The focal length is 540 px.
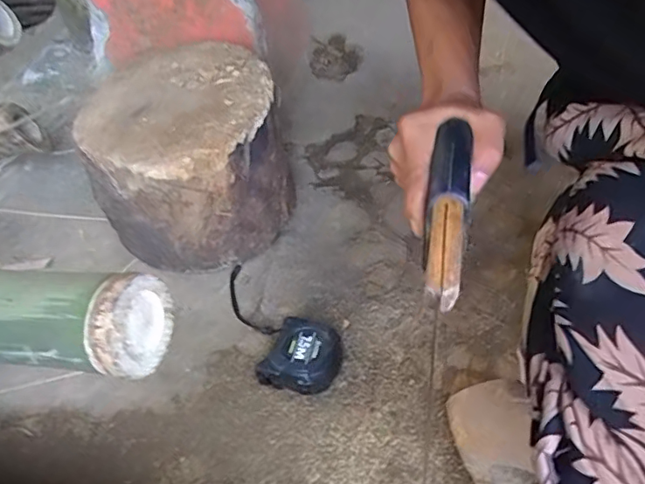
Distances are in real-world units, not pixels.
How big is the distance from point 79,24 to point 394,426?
0.839m

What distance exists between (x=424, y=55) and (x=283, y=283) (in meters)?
0.356

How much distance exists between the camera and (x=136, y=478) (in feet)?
1.823

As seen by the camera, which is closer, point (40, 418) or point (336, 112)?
point (40, 418)

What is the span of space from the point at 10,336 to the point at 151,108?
1.067 ft

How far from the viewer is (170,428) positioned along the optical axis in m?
0.587

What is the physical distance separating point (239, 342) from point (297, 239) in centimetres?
17.4

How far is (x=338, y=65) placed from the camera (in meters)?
1.060

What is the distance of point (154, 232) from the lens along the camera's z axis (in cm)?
64.3

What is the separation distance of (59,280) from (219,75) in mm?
349

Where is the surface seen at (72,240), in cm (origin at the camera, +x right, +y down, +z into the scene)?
(-34.7, -0.2, 74.9)

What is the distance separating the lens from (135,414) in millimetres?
597

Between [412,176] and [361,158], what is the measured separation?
50.7cm

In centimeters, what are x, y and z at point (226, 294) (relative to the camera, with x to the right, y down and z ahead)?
(-12.3, 6.8, 69.4)

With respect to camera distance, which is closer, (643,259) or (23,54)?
(643,259)

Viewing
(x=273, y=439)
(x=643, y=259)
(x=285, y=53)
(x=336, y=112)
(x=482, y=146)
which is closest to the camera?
(x=643, y=259)

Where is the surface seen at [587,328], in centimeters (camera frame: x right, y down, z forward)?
(16.6, 5.4, 33.7)

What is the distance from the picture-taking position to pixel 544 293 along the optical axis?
1.408ft

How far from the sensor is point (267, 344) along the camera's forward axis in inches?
25.73

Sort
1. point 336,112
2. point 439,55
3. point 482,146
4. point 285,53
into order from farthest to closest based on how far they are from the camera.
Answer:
point 285,53 → point 336,112 → point 439,55 → point 482,146

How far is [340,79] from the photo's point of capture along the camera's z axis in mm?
1007

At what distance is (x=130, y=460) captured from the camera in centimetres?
56.8

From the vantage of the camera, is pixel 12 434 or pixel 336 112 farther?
pixel 336 112
